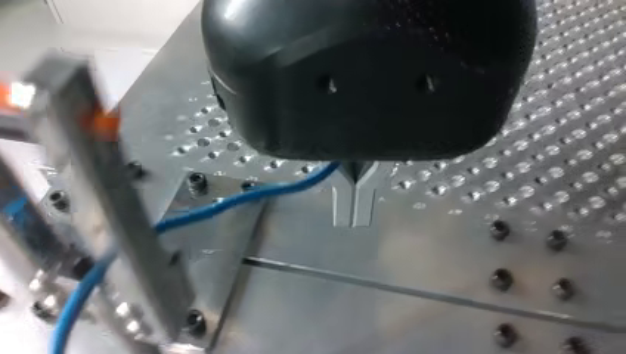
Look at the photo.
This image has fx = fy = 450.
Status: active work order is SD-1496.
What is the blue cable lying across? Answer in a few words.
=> A grey metal surface
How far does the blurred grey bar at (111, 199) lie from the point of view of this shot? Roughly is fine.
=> 6cm.
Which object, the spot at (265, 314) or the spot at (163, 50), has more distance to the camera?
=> The spot at (163, 50).
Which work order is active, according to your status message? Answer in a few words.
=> Work order SD-1496
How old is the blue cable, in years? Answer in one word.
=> Unknown
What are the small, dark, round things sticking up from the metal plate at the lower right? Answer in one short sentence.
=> They are bolts.
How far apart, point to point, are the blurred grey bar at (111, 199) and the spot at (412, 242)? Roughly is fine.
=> 20cm.
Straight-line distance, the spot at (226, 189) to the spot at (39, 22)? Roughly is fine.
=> 185cm.
